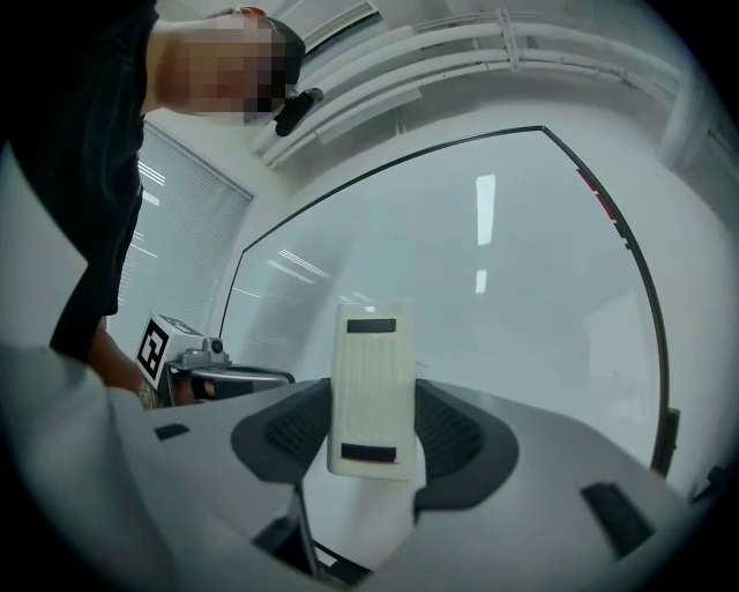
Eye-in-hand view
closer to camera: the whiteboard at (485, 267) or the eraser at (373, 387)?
eraser

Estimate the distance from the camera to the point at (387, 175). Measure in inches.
15

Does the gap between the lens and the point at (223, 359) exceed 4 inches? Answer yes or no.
Yes

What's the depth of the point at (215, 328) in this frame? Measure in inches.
35

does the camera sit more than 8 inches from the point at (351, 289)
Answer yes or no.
Yes

